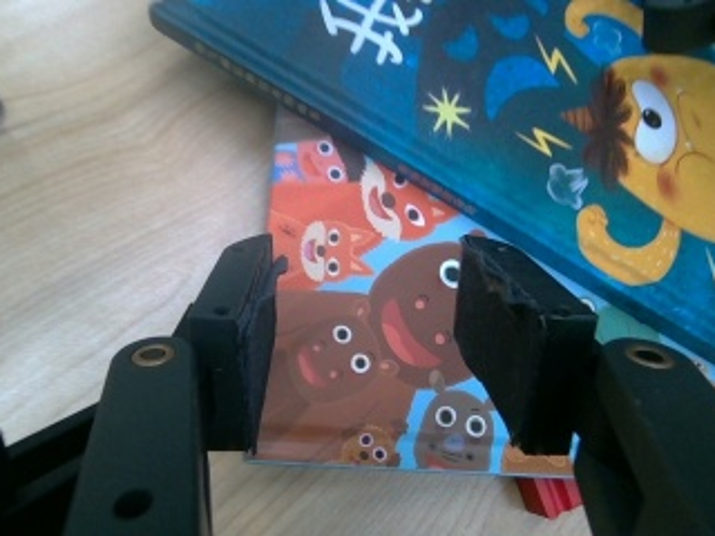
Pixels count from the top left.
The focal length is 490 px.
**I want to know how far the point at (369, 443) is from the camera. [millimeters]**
I'd estimate 136 mm.

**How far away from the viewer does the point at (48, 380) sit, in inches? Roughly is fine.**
Its depth is about 5 in.

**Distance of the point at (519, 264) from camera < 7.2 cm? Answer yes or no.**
No.

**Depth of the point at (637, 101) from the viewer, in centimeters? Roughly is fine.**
Somewhere near 19 cm.

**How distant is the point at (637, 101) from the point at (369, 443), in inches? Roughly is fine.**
Roughly 6 in in a straight line.

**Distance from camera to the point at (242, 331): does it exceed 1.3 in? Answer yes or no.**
Yes.

